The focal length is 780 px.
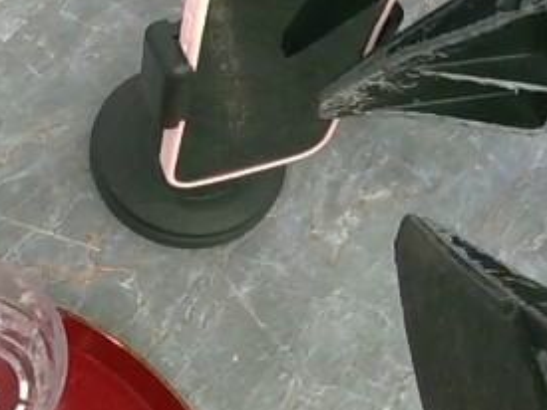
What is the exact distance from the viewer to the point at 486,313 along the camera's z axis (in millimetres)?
110

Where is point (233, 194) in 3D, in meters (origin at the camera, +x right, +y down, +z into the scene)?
(-0.023, -0.006, 0.430)

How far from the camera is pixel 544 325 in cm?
9.8

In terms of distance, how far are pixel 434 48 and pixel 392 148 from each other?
0.767ft

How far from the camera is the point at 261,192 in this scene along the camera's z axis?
43.8 cm

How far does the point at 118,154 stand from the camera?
42.3cm

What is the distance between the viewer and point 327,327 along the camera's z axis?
43.4cm

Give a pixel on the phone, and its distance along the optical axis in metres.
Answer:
(305, 14), 0.257 metres

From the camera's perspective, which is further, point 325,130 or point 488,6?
point 325,130

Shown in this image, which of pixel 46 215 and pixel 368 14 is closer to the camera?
pixel 368 14

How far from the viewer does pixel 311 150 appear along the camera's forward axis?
0.346 metres

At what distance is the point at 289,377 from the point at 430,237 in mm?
295

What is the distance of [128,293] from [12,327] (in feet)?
0.235

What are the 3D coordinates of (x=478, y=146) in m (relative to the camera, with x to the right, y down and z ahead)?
(0.127, -0.038, 0.502)

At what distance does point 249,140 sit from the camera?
315mm

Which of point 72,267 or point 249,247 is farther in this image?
point 249,247

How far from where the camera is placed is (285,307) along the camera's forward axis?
1.419 feet

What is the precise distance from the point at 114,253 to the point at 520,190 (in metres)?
0.252
